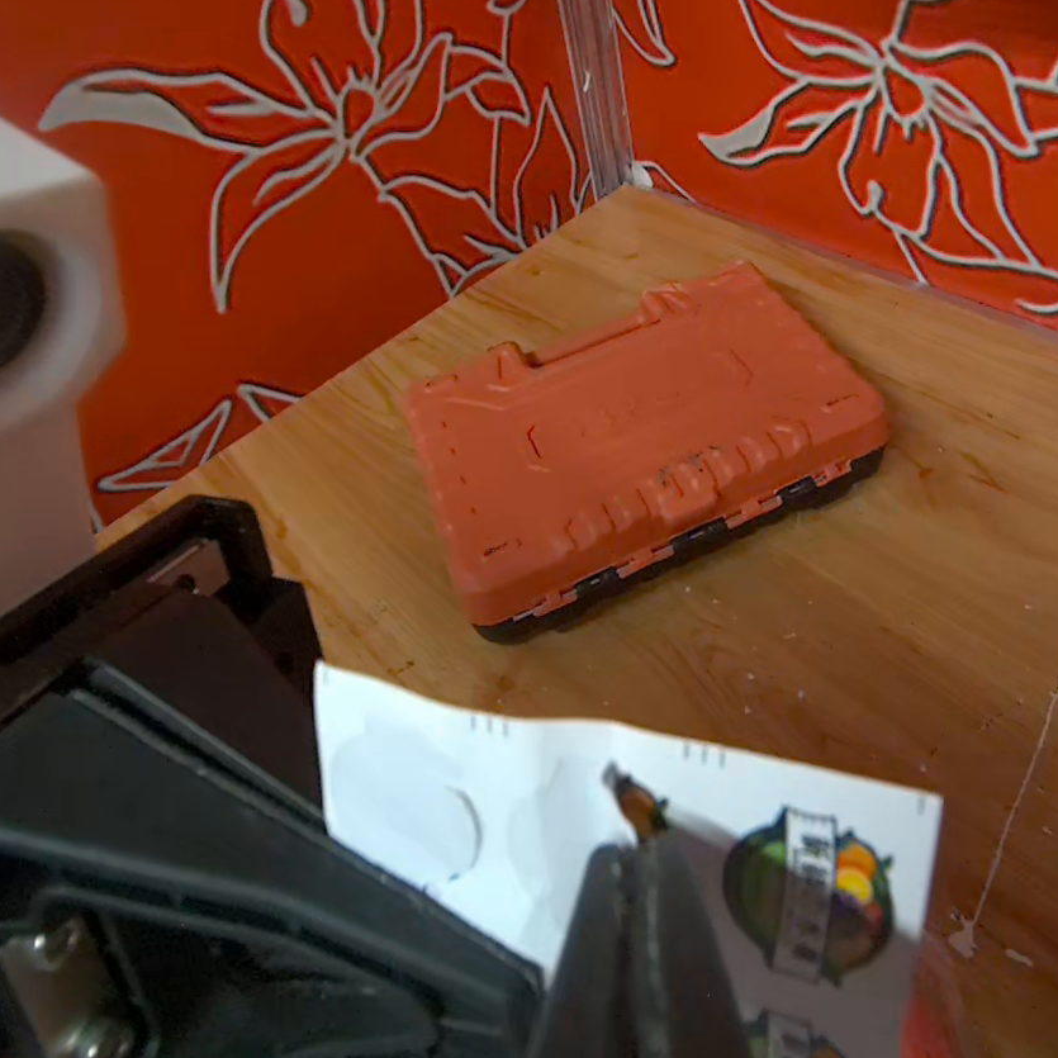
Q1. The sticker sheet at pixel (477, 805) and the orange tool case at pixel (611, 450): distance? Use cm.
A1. 40.8 cm

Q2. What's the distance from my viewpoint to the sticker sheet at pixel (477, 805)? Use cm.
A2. 10.0 cm

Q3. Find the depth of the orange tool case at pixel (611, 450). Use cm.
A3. 50.8 cm

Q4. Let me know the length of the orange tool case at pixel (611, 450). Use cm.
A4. 26.3 cm

